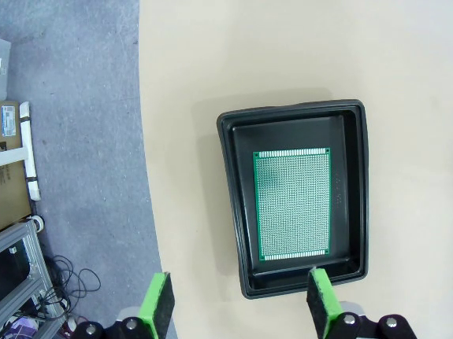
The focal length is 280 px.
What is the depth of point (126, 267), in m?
1.261
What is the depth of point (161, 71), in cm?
25.7
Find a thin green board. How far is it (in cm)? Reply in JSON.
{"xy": [291, 177], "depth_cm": 28.4}
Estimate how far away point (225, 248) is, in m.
0.305
